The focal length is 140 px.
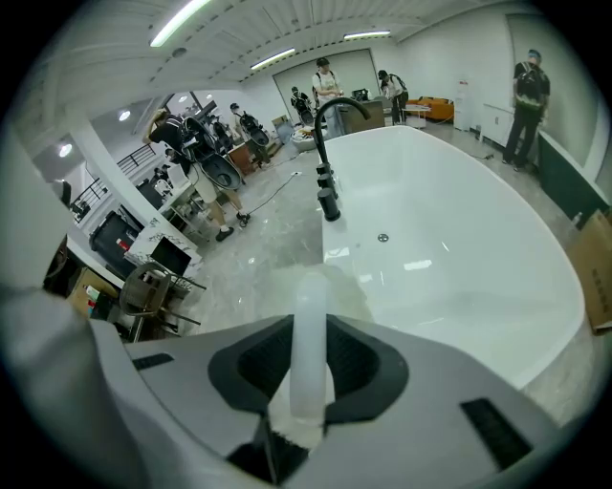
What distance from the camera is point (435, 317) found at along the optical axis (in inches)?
18.37

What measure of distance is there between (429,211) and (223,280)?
1.778 m

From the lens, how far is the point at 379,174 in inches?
41.65

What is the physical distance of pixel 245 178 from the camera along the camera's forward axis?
130.64 inches

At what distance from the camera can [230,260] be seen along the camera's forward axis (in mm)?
1415

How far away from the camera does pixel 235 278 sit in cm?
122.4

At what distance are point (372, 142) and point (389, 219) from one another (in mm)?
626

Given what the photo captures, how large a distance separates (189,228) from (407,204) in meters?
2.799

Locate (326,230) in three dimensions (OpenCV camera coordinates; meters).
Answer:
(0.047, -0.042, 0.389)

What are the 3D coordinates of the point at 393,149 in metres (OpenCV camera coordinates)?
(0.660, -0.761, 0.913)

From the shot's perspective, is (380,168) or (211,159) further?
(211,159)

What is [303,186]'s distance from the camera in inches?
72.41

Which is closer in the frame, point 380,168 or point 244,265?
point 380,168

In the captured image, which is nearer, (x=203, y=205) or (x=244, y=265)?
(x=244, y=265)

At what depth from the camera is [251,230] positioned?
5.292 feet

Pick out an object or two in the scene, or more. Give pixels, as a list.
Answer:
- white plastic handle (308, 325)
- bathtub (459, 239)

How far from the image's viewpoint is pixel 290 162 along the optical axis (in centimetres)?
275.4

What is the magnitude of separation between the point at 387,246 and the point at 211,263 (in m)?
1.785
